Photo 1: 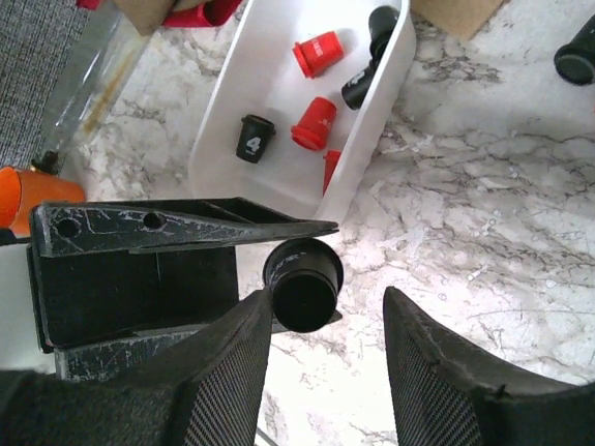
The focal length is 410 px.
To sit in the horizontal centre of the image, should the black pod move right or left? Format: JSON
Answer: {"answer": "left"}
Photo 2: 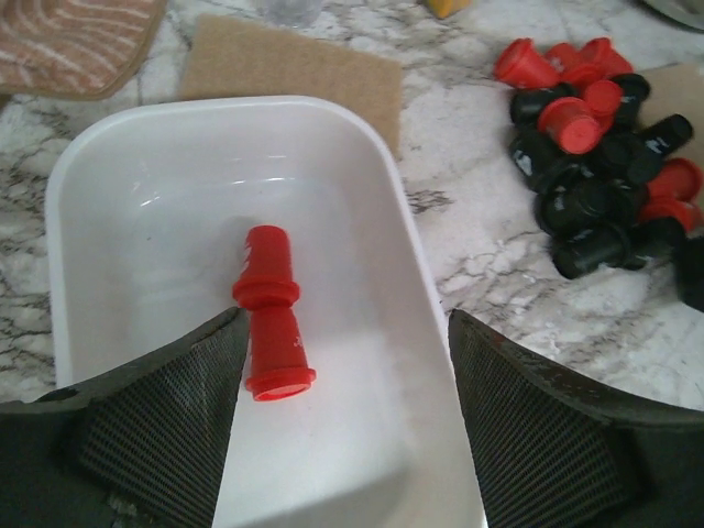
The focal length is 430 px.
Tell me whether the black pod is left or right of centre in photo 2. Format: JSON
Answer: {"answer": "right"}
